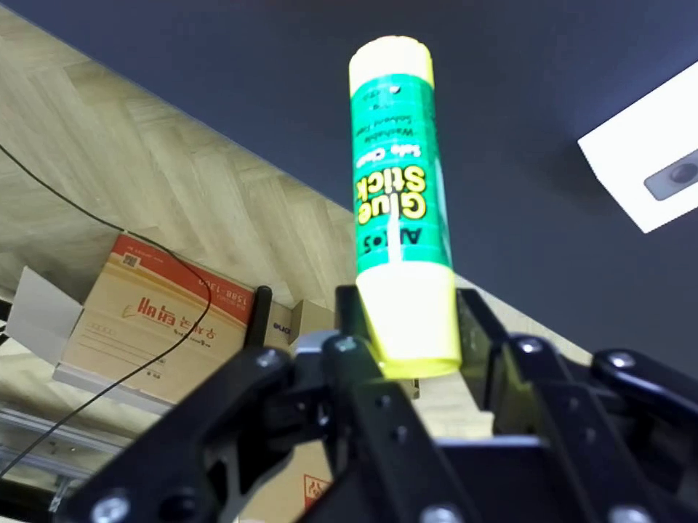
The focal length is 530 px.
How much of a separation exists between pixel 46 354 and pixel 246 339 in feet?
1.726

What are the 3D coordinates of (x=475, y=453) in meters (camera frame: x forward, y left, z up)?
(0.095, -0.022, -0.034)

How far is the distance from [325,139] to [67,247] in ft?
4.439

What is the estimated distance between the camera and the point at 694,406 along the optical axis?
4.27 inches

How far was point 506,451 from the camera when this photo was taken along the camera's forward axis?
0.096m

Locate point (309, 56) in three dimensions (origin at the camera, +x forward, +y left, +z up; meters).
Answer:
(0.344, 0.026, 0.133)

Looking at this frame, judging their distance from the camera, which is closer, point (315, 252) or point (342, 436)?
point (342, 436)

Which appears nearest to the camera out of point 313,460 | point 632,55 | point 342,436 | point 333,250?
point 342,436

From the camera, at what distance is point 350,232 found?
4.709ft

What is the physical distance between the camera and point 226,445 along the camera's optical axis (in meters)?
0.096

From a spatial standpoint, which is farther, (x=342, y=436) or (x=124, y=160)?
(x=124, y=160)

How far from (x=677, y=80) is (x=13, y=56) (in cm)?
122.5

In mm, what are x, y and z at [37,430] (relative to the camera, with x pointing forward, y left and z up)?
(2106, 1277, -694)

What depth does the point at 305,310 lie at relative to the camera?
5.252ft

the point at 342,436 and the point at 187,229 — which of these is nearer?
the point at 342,436

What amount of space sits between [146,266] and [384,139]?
4.396 feet

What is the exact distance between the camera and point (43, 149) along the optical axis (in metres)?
1.255

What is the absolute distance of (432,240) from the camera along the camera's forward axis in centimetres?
16.2

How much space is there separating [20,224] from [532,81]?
1.481 m

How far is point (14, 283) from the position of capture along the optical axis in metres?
1.595

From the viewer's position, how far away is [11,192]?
1.346 meters

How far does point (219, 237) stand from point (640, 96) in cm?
121.1

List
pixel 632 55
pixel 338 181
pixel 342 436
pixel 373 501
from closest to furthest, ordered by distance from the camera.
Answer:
1. pixel 373 501
2. pixel 342 436
3. pixel 632 55
4. pixel 338 181
